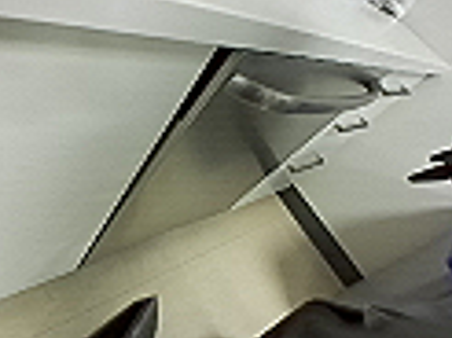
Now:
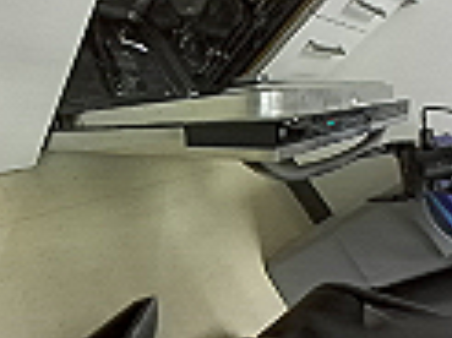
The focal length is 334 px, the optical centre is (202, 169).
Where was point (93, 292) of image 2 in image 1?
[101, 305]
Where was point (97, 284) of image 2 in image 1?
[104, 298]
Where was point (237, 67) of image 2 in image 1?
hidden
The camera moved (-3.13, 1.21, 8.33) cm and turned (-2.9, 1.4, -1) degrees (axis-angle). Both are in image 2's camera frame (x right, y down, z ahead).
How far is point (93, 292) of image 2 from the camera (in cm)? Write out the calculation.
In image 1: (101, 305)
Lens distortion: small
Without the rotation = (101, 305) rotated by (2.9, -1.4, 1) degrees = (92, 285)
Parallax in y = 285 − 292 = -7 px, too small to triangulate
Estimated depth ≈ 89.0 cm
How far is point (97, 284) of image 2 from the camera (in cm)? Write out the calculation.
In image 1: (104, 298)
Lens distortion: small
Without the rotation = (104, 298) rotated by (2.9, -1.4, 1) degrees = (95, 278)
Parallax in y = 278 − 284 = -6 px, too small to triangulate
Estimated depth ≈ 90.5 cm
